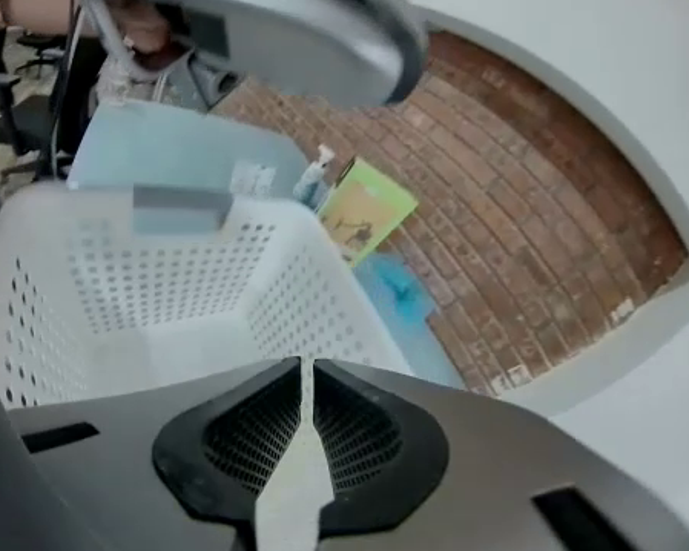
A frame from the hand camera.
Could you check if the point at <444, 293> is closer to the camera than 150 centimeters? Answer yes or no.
Yes

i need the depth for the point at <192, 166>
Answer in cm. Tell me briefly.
The point at <192, 166> sits 45.2 centimeters from the camera.

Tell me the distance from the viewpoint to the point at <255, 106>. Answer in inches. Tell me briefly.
The z-distance from the camera to the point at <255, 106> is 43.6 inches.

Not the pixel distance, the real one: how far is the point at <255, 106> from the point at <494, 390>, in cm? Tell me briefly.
distance from the point at <255, 106> to the point at <494, 390> is roughly 171.5 centimeters

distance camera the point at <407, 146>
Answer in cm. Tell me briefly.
The point at <407, 146> lies at roughly 65.1 centimeters from the camera.

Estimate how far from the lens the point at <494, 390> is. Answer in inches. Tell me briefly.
The distance between the lens and the point at <494, 390> is 23.0 inches.

